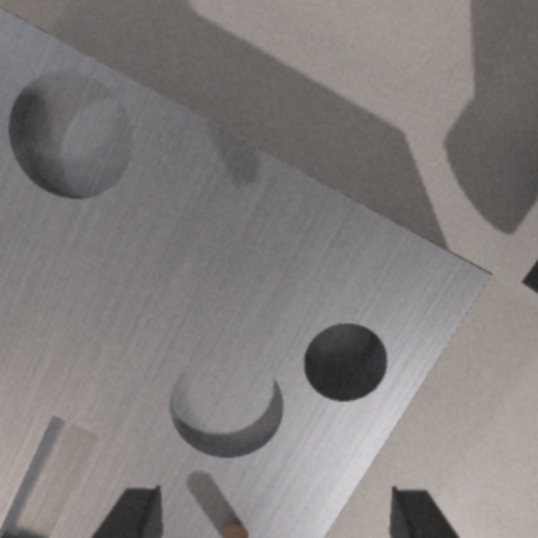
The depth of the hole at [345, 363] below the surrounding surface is 2.9 centimeters.
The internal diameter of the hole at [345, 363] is 2.7 centimeters.
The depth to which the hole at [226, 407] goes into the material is 0.6 centimeters.
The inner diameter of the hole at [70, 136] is 3.6 centimeters.
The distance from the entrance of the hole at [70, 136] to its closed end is 1.0 centimeters.
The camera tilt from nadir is 12 degrees.
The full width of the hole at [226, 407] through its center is 3.8 centimeters.
